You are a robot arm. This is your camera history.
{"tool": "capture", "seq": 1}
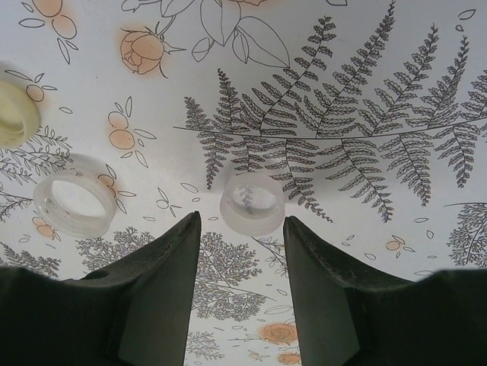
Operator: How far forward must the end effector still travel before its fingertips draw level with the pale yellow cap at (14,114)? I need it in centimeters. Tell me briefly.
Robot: Roughly 3.5 centimeters ahead of the tips.
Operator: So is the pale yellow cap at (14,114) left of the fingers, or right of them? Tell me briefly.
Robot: The answer is left.
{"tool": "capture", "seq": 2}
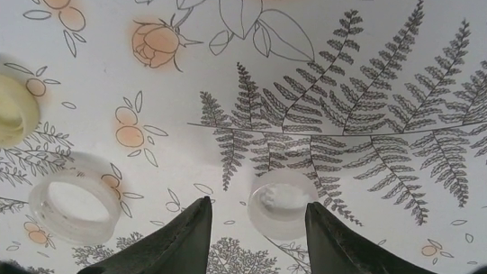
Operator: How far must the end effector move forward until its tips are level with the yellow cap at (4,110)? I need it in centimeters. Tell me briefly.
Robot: It's 3.5 centimeters.
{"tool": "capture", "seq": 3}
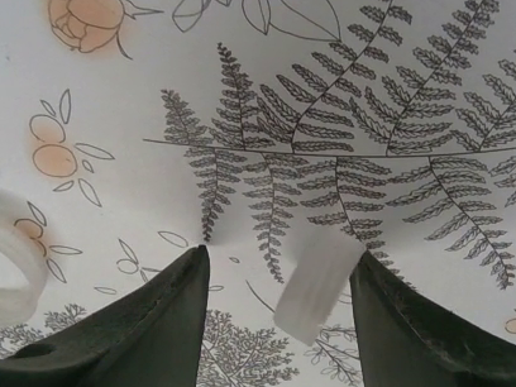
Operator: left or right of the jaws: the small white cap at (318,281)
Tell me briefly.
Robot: I'd say right.
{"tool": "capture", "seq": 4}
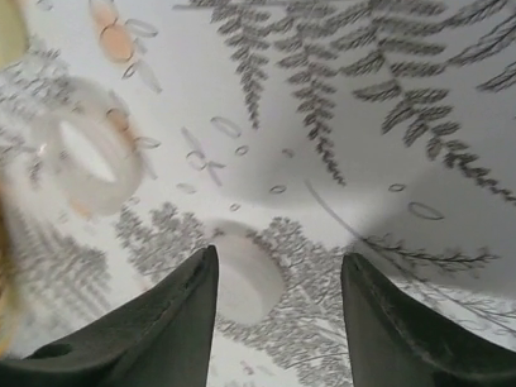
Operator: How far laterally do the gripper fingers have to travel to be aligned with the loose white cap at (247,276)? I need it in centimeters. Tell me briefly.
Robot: Estimate: 1.2 centimeters to the left.
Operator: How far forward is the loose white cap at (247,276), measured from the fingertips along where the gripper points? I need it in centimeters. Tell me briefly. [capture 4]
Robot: Estimated 1.4 centimeters.
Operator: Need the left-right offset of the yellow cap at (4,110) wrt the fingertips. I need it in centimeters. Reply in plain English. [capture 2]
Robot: 11.2 centimeters to the left to line up with the yellow cap at (4,110).
